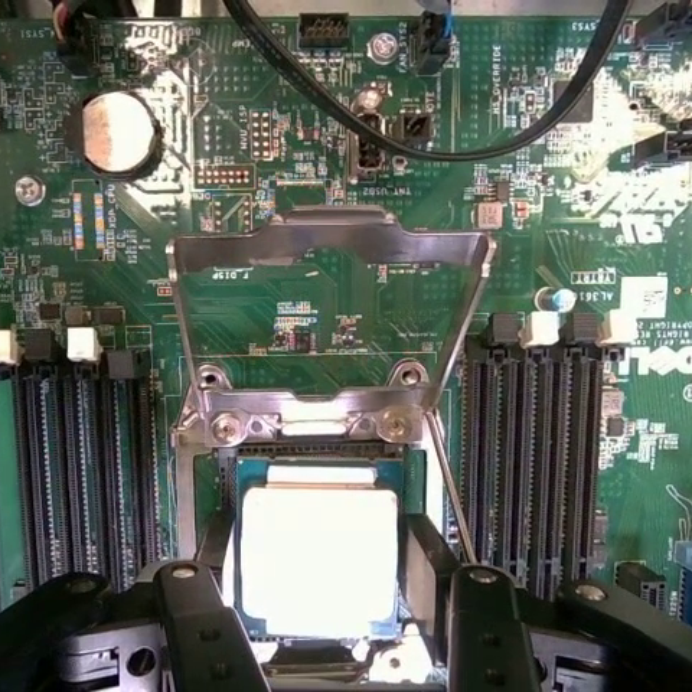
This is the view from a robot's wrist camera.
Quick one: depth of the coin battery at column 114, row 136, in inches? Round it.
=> Roughly 6 inches
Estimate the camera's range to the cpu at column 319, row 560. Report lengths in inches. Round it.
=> Roughly 5 inches
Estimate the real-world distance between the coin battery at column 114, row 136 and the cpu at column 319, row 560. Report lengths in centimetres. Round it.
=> Roughly 12 centimetres
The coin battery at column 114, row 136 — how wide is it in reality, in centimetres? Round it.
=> Roughly 2 centimetres
